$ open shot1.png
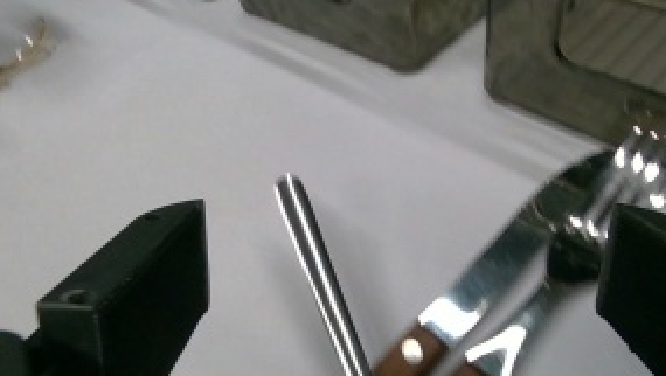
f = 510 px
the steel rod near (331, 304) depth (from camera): 7 in
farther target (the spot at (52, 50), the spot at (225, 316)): the spot at (52, 50)
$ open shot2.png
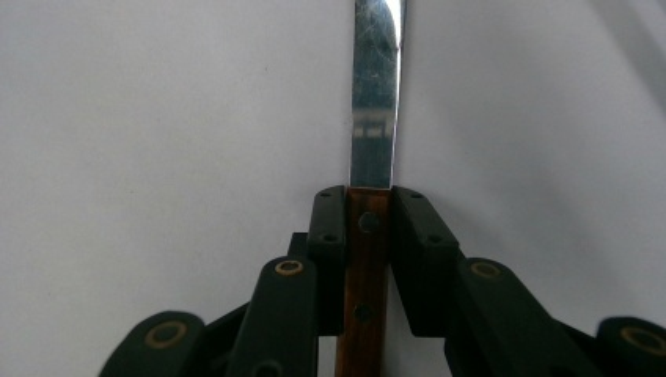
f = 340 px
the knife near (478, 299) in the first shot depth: 6 in
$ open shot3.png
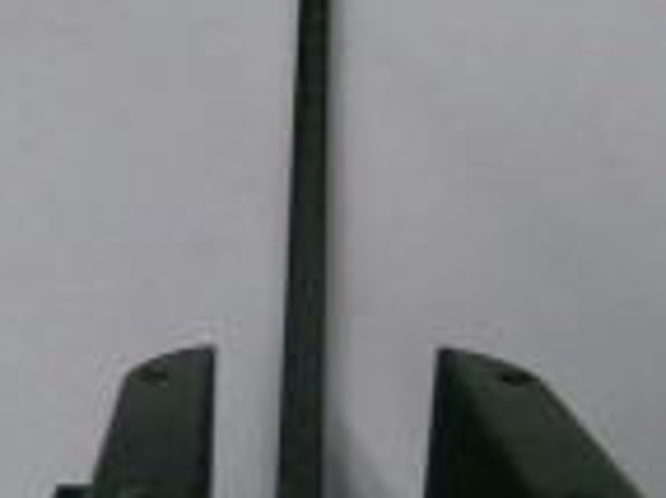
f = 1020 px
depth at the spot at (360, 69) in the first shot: 11 in
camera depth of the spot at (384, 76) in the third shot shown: 6 in
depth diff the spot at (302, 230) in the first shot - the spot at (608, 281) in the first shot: 4 in
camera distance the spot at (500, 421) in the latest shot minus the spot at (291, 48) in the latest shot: -3 in
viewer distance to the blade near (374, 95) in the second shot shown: 4 in
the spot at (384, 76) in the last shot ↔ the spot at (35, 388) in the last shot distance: 3 in
